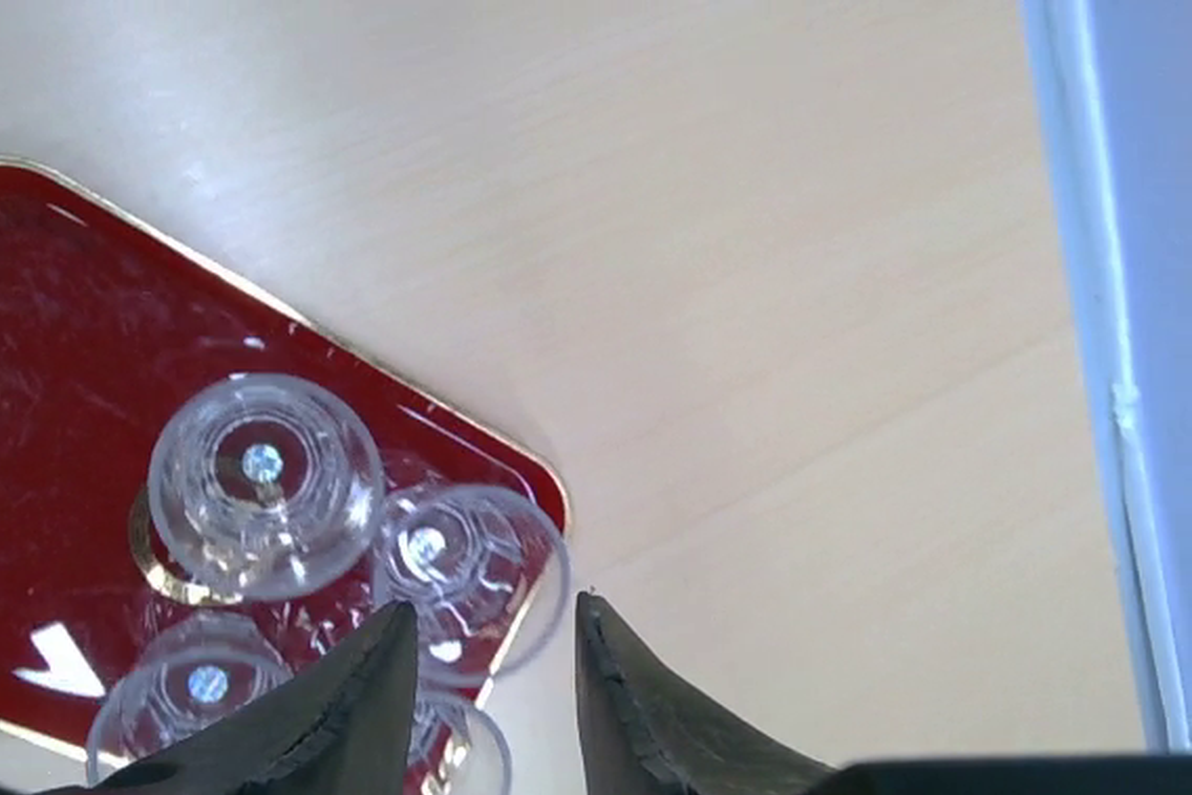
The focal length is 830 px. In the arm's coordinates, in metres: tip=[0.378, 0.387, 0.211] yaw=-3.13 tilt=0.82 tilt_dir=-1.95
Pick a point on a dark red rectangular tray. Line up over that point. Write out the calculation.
Dark red rectangular tray: pixel (32, 330)
Going straight down, the gripper lands at: (341, 512)
Gap right in the image: about -0.092 m
Gap up in the image: about 0.063 m
Image right, in the arm's axes = (cos(yaw), sin(yaw)) = (cos(-3.13), sin(-3.13)) = (-1.000, -0.012)
Image up, in the arm's axes = (-sin(yaw), cos(yaw)) = (0.012, -1.000)
Move = gap right * image right + gap up * image up = -0.092 * (-1.000, -0.012) + 0.063 * (0.012, -1.000) = (0.093, -0.062) m
New position = tip + move = (0.378, 0.387) + (0.093, -0.062) = (0.471, 0.325) m
Distance to move = sqrt(0.093^2 + (-0.062)^2) = 0.112 m
Lined up to begin with (within 0.02 m)? 0.112 >= 0.02, so no
